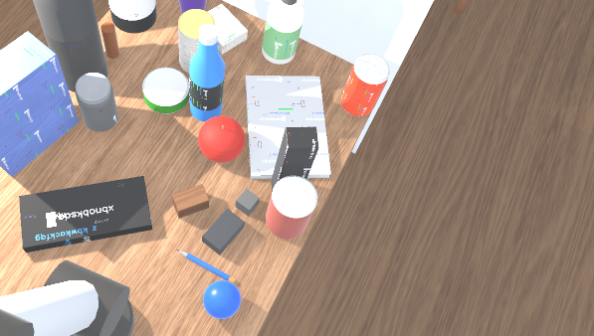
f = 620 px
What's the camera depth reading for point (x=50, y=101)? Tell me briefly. Around 39.0 inches.
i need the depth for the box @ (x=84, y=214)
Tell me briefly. I'd estimate 39.7 inches.
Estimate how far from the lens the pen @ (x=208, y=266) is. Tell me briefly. About 40.1 inches from the camera.
